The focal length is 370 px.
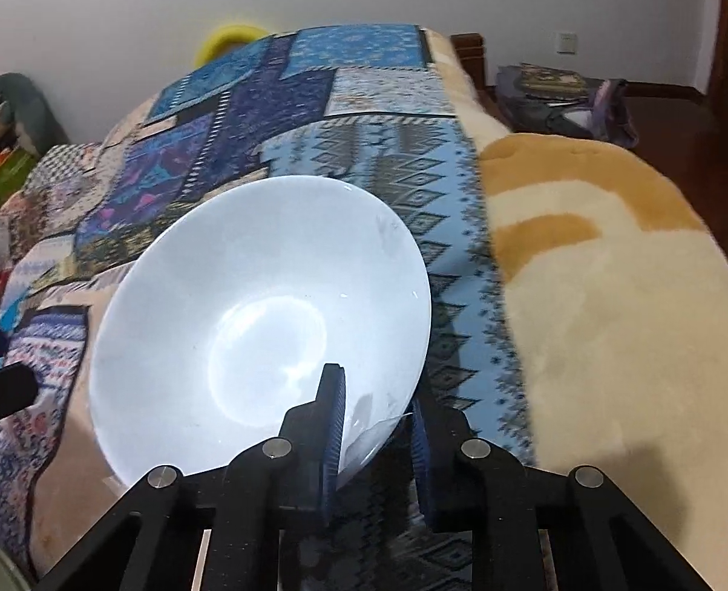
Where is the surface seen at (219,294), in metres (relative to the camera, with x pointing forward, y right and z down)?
(0.177, -0.072, 0.000)

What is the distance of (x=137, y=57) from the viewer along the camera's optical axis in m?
1.022

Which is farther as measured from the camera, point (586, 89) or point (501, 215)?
point (586, 89)

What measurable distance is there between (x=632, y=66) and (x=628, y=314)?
6.001 ft

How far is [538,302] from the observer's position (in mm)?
130

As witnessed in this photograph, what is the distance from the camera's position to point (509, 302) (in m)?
0.139

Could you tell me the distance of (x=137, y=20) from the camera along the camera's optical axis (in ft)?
2.958

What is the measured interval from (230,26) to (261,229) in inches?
51.43

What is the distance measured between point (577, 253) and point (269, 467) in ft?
0.421

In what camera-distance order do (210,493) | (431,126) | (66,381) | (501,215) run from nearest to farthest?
(210,493) → (501,215) → (66,381) → (431,126)

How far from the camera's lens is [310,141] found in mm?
318

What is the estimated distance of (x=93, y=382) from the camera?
0.420 feet

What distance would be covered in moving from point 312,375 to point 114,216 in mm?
439

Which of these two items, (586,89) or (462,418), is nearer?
(462,418)

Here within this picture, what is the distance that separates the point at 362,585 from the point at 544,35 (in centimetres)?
163.8

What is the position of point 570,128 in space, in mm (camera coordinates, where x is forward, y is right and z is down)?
(969, 652, -526)

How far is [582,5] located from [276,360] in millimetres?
1654

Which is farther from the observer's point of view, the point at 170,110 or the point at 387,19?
the point at 387,19

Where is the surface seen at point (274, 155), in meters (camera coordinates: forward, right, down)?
(0.332, -0.086, -0.133)

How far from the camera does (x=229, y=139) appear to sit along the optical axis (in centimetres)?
41.2

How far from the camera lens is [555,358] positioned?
0.118 meters

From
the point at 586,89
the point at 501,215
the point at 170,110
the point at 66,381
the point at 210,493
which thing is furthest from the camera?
the point at 586,89

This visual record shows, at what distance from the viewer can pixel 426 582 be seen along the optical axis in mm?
90
